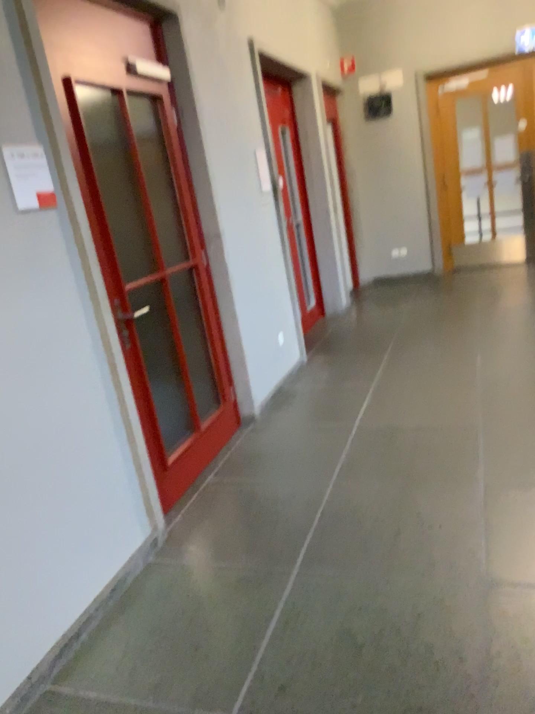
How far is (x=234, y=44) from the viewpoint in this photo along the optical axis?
3998 mm

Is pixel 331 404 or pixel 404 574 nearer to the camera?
pixel 404 574

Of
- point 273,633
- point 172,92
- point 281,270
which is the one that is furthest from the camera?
point 281,270

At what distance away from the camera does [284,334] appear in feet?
14.6

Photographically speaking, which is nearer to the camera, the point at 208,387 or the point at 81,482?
the point at 81,482

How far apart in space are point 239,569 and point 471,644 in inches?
35.3

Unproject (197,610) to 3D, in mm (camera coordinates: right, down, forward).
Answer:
(-244, 933, 2105)

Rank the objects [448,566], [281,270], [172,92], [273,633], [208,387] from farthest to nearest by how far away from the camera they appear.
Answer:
[281,270]
[208,387]
[172,92]
[448,566]
[273,633]

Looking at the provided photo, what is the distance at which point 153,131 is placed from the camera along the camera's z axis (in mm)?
3170

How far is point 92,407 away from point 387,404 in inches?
74.6

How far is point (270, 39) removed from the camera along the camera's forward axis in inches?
187

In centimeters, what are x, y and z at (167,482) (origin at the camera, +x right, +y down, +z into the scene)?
(-47, 63, 280)

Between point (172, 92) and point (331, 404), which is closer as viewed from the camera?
point (172, 92)

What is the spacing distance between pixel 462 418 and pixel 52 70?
8.29 feet

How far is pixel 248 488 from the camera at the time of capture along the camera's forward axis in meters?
2.90

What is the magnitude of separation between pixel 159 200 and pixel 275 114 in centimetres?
225

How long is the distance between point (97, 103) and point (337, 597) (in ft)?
7.35

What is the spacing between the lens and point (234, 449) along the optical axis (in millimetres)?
3334

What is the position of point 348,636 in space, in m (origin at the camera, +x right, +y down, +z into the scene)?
(0.26, 0.91, 1.88)

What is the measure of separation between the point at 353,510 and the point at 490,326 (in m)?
2.65

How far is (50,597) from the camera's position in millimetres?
1994

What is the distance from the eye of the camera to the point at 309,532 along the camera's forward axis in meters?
2.45

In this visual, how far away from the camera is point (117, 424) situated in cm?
244
